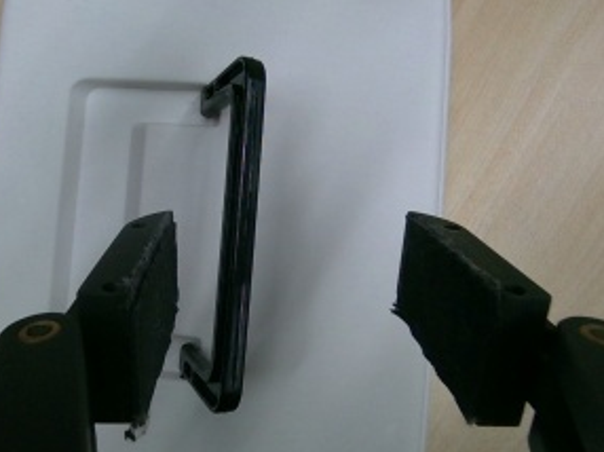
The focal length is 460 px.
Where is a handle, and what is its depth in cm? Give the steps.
Location: (241, 224)
Endpoints: (208, 405), (237, 60)
Apparent size = √((237 − 208)² + (405 − 60)²) = 346 px
Physical size ≈ 10.5 cm
Depth = focal length × physical size / apparent size = 460 × 10.5 / 346 = 14.0 cm
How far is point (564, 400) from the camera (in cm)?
6.1
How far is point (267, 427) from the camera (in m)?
0.17
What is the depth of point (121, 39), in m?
0.18
